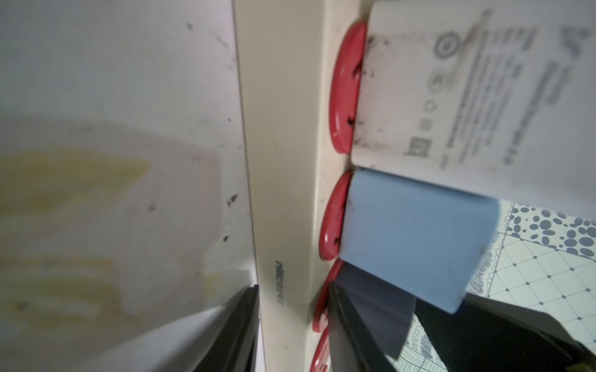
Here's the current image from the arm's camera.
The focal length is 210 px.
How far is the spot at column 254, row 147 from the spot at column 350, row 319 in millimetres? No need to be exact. My estimate is 64mm.
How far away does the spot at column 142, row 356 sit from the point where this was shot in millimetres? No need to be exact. The spot at column 142, row 356 sits about 60mm away.
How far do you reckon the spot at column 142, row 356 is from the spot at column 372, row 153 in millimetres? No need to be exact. I get 88mm.
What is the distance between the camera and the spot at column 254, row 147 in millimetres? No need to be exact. Its depth is about 69mm.
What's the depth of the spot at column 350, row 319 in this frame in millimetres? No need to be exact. Roughly 72mm.
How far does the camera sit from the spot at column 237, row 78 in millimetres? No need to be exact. Estimated at 64mm.
